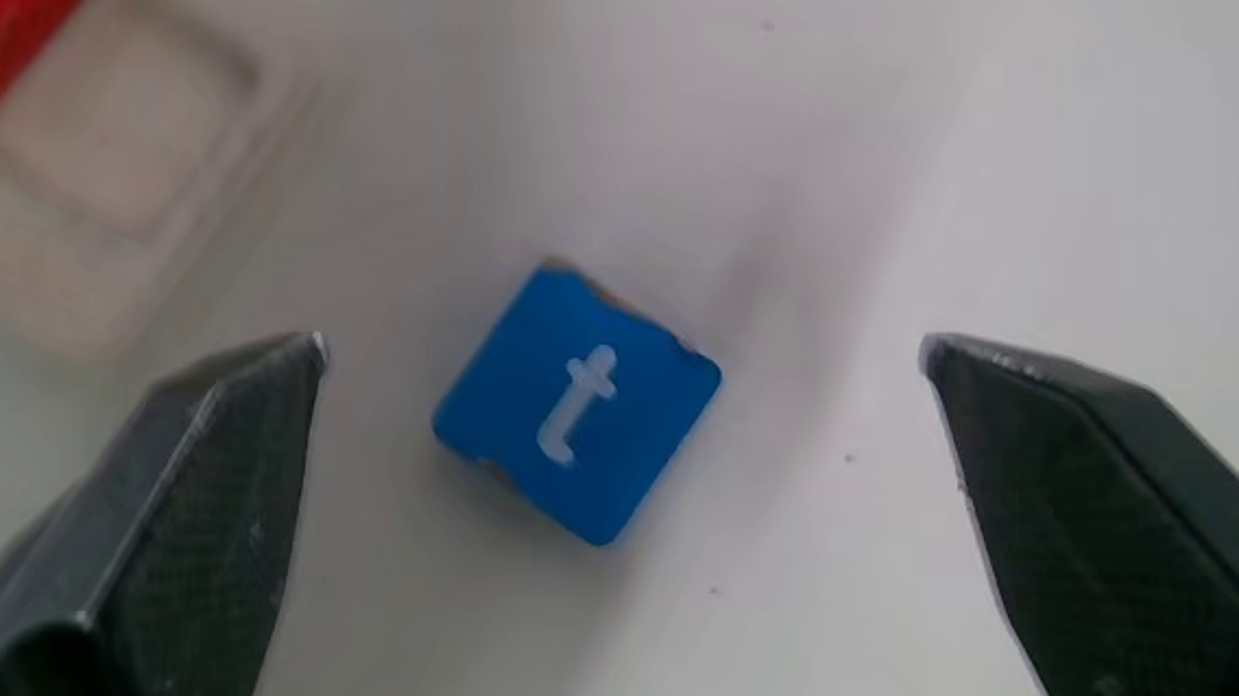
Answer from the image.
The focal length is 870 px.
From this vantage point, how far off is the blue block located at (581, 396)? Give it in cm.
Around 12.1 cm.

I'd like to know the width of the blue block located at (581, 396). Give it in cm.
Around 3.1 cm.

